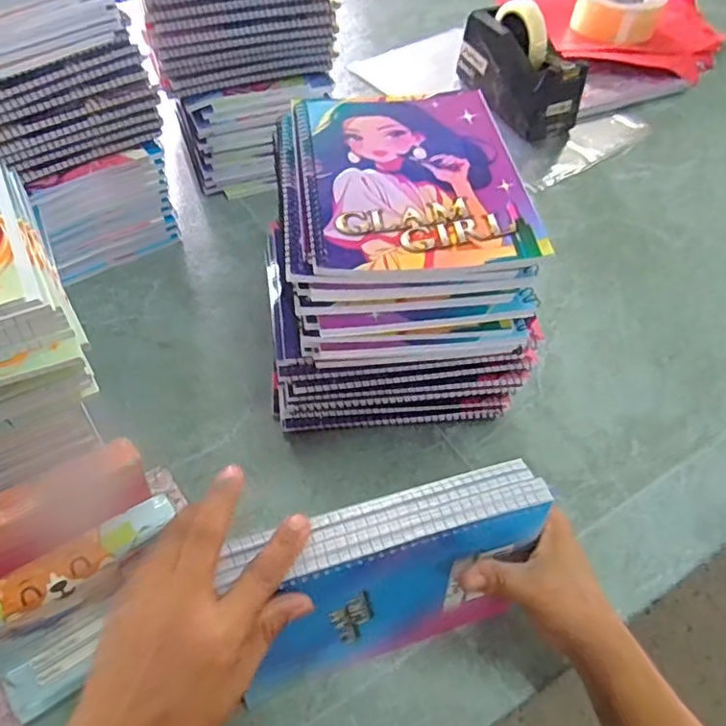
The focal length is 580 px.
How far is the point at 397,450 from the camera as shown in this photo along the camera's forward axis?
0.516 meters

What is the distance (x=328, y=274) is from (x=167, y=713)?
24.4 centimetres

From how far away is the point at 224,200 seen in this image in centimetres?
71.8

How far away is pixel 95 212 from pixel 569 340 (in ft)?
1.654

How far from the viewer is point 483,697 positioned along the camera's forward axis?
40.4 centimetres

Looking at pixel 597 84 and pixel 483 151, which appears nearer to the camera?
pixel 483 151

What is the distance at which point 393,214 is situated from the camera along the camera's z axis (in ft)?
1.280

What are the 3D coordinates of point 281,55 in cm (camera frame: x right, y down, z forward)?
(-9.5, -35.0, 65.7)

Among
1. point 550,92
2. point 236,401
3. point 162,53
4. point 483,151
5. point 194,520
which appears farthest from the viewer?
point 550,92

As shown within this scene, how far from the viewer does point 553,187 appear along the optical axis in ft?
2.543

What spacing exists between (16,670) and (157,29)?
1.970ft

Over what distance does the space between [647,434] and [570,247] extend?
0.252 metres

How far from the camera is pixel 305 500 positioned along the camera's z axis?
18.83 inches

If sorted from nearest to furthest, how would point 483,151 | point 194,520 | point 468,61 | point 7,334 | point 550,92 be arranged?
1. point 194,520
2. point 7,334
3. point 483,151
4. point 550,92
5. point 468,61

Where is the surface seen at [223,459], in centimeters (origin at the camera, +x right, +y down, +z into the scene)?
(-12.4, 8.5, 49.4)

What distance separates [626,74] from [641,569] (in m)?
0.776

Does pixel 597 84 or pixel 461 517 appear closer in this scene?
pixel 461 517

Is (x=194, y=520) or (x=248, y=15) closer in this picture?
(x=194, y=520)

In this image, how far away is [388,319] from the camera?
1.288 ft

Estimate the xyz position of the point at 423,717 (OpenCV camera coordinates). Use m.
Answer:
(0.039, 0.240, 0.391)

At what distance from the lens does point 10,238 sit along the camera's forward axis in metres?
0.319

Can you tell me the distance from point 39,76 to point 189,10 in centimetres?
18.1

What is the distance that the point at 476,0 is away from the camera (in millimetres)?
1148
